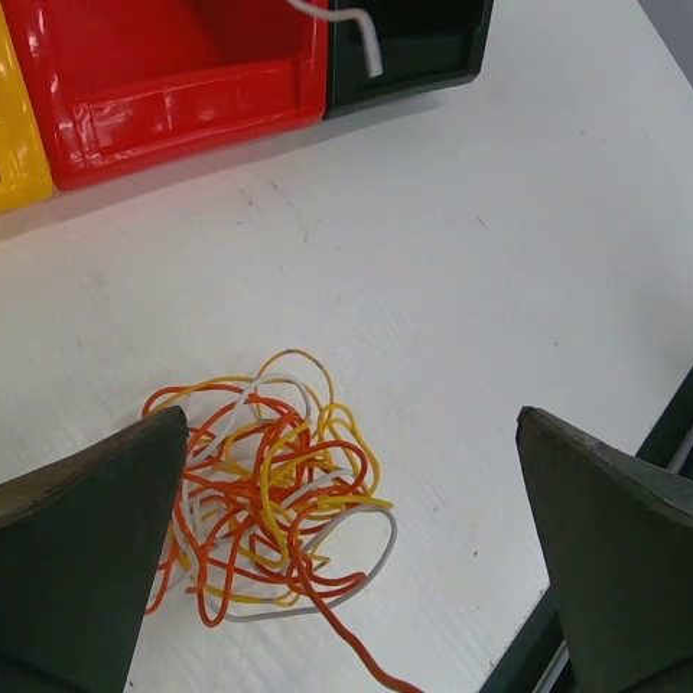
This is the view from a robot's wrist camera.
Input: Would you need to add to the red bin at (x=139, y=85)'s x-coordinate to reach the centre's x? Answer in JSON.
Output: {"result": "yes"}
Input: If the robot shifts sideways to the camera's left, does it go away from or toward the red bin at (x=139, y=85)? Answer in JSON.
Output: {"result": "toward"}
